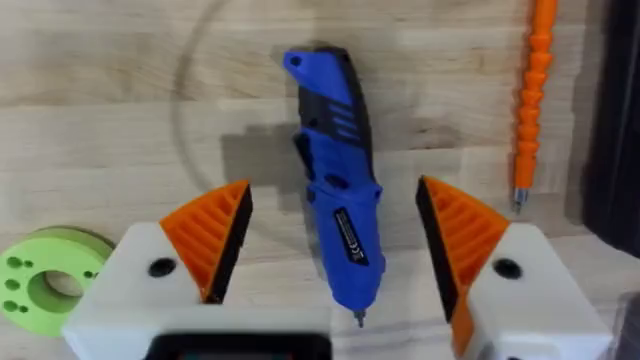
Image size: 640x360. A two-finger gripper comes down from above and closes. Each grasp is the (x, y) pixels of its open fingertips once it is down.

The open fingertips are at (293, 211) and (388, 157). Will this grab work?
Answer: Yes

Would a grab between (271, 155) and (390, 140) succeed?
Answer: Yes

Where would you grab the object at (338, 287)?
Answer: [[292, 192], [387, 170]]

